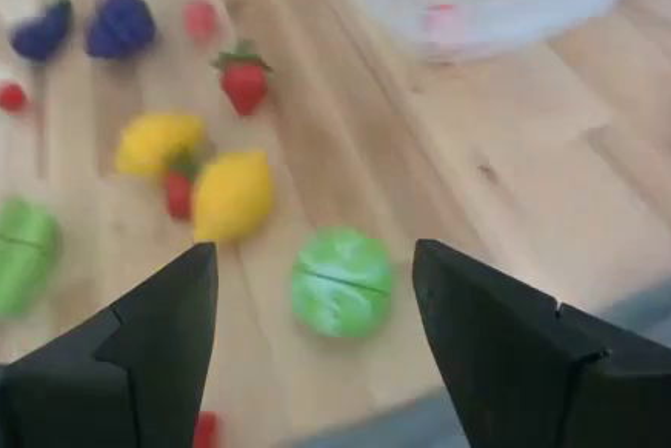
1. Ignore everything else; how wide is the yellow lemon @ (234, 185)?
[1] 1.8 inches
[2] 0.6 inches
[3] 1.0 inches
[1] 1.8 inches
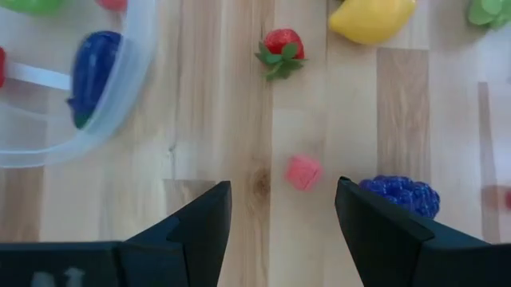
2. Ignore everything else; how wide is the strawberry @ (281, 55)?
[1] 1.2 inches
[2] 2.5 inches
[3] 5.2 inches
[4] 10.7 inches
[1] 1.2 inches
